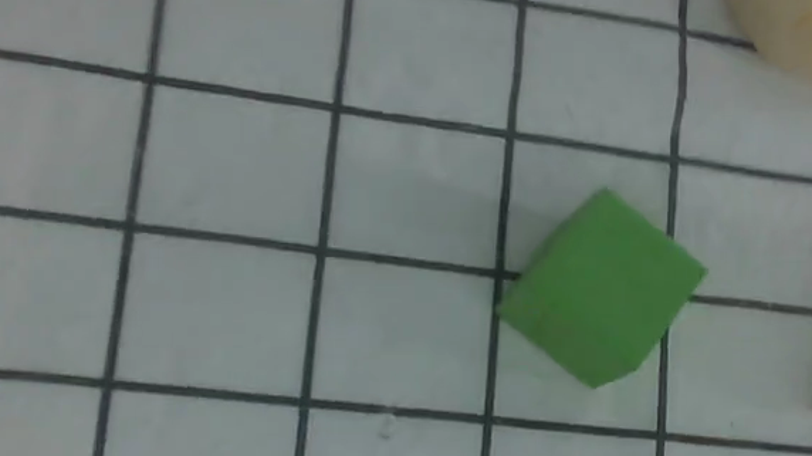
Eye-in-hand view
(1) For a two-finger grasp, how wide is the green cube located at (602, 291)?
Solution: 1.4 inches
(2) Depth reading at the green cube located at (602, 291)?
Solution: 12.2 inches
